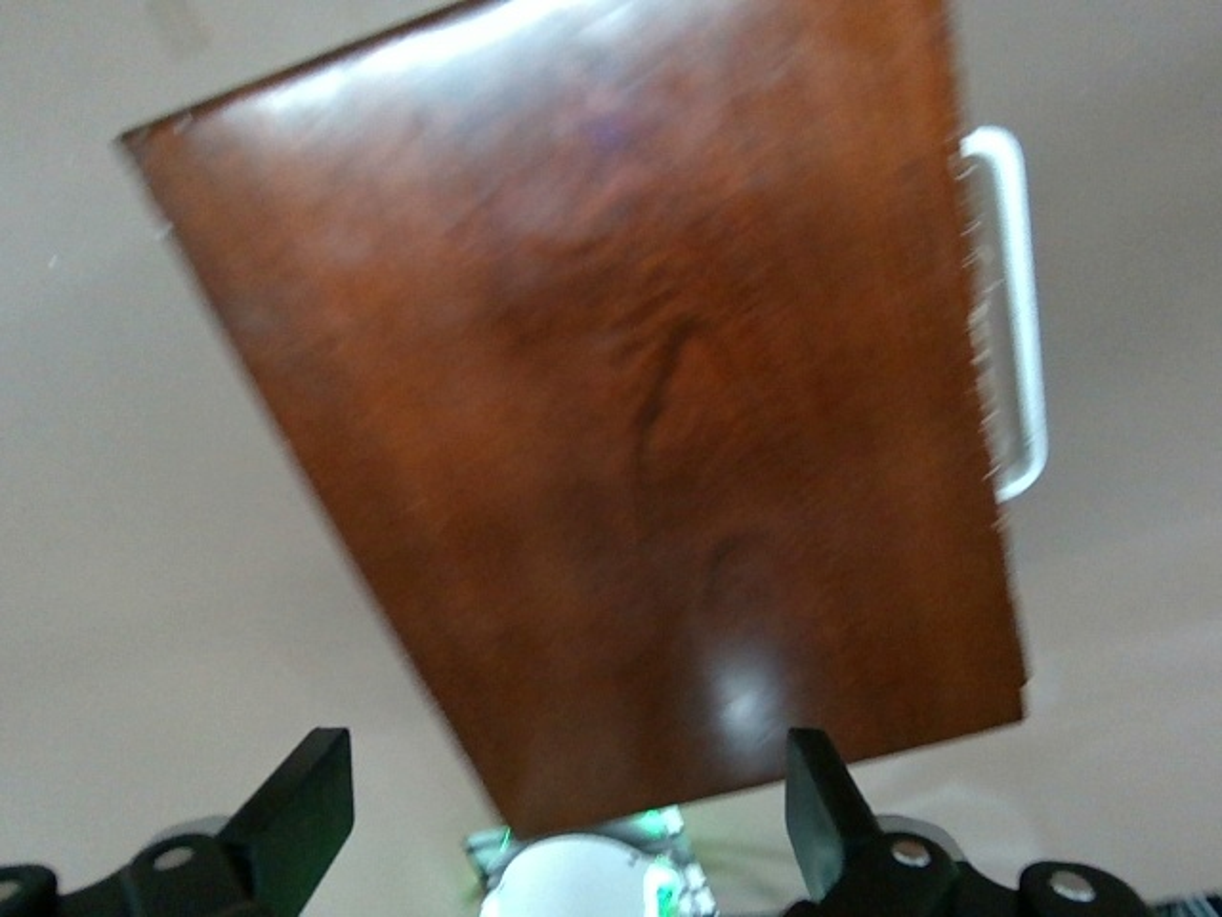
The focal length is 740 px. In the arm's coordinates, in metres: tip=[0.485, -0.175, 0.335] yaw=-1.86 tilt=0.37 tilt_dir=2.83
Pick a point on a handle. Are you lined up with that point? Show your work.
Handle: at (990, 148)
Spot straight below the gripper: (591, 478)
Error right in the image ≈ 0.163 m
Error up in the image ≈ 0.110 m
Image right, in the arm's axes = (cos(yaw), sin(yaw)) = (cos(-1.86), sin(-1.86)) = (-0.285, -0.958)
Image up, in the arm's axes = (-sin(yaw), cos(yaw)) = (0.958, -0.285)
Move = error right × image right + error up × image up = 0.163 × (-0.285, -0.958) + 0.110 × (0.958, -0.285) = (0.059, -0.188) m
New position = tip + move = (0.485, -0.175) + (0.059, -0.188) = (0.544, -0.363) m
Length of the move = √(0.059² + (-0.188)²) = 0.197 m
Lined up (within 0.02 m)? 0.197 ≥ 0.02, so no
